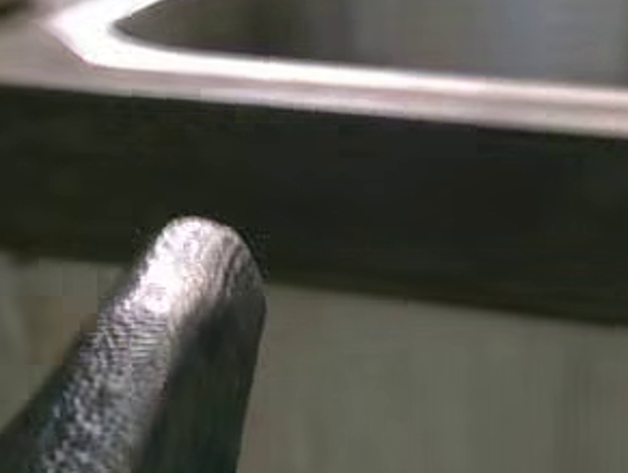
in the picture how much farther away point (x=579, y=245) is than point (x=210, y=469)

0.252 m

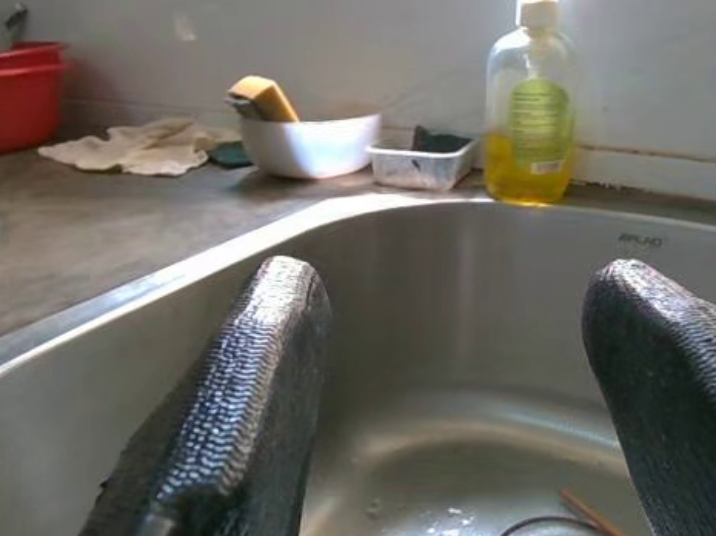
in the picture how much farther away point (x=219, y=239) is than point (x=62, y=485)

0.114 m

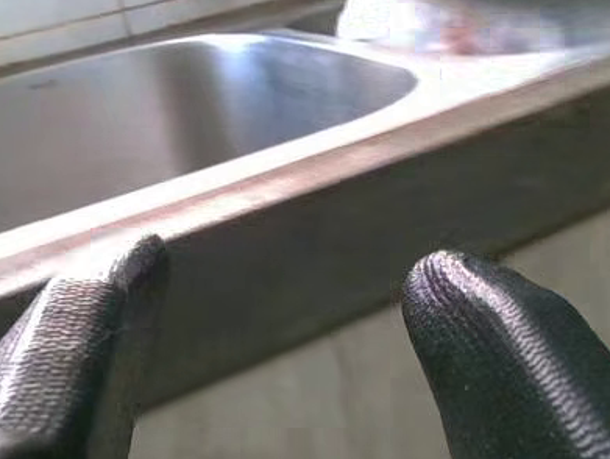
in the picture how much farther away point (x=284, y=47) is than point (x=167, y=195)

0.325 m

